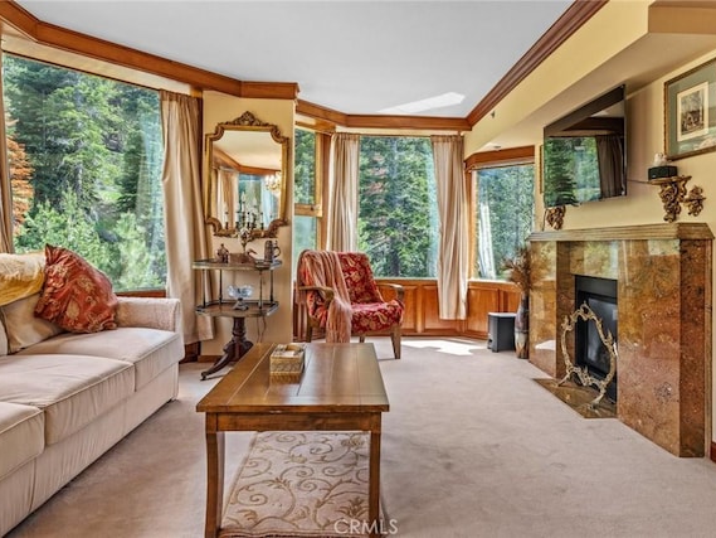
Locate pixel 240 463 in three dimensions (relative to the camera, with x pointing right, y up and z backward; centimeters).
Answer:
(-56, -93, -229)

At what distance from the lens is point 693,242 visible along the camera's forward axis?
2365 mm

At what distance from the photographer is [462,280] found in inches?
215

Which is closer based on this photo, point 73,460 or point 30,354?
point 73,460

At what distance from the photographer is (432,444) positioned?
2530 mm

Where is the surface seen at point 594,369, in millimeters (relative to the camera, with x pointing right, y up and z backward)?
(1834, -780, -3616)

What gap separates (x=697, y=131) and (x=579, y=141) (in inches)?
34.7

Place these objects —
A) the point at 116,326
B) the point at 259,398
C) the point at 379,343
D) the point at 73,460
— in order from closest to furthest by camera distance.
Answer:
the point at 259,398
the point at 73,460
the point at 116,326
the point at 379,343

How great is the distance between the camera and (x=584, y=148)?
3.20 meters

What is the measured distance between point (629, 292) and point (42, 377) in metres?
3.06

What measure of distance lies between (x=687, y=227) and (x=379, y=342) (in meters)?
3.45

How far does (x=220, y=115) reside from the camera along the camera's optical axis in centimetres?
426

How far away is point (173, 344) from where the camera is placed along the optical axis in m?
3.10

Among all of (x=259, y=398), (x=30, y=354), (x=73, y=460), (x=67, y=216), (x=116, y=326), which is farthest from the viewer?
(x=67, y=216)

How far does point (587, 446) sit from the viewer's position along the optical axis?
2.50 meters

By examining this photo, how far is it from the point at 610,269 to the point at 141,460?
306 cm

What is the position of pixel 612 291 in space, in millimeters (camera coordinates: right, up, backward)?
(1778, -158, -3260)

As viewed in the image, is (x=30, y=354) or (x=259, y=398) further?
(x=30, y=354)

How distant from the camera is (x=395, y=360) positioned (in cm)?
441

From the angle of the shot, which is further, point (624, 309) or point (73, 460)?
point (624, 309)

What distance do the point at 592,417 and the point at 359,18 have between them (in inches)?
116

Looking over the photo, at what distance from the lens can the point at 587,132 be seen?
314 centimetres

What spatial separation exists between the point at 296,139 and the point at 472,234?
2332 mm
